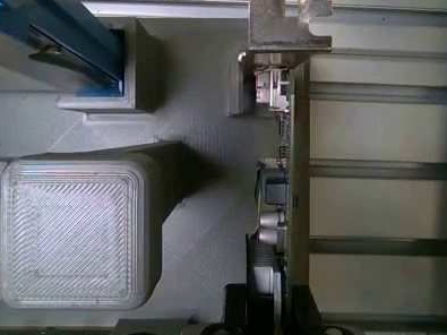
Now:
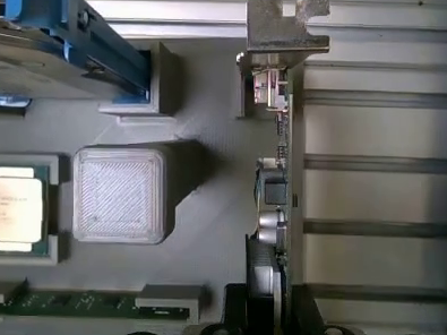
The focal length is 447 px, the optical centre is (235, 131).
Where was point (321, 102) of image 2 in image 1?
[323, 96]
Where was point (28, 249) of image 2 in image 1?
out of view
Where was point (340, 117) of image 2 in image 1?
[344, 113]
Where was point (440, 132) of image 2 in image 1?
out of view
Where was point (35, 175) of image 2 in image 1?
out of view
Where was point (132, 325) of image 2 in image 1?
out of view
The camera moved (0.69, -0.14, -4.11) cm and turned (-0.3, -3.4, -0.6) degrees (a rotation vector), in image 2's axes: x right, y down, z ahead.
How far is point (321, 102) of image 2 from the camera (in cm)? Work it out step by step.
Same point in image 1: (323, 96)
Lens distortion: small
Corrected for the turn = (323, 96) rotated by (0.3, 3.4, 0.6) degrees = (351, 94)
Shift in x = 351 - 321 = 30 px
Pixels from centre = 351 - 235 = 116 px
Depth = (focal length · move right - pixels from centre · move ahead) / shift = (447 · 0.69 - 116 · (-4.11)) / 30 = (308.43 - (-476.76)) / 30 = 785.19 / 30 = 26.2 cm
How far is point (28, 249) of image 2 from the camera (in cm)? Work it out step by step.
Same point in image 1: out of view, so can't triangulate
Estimated depth ≈ 25.1 cm
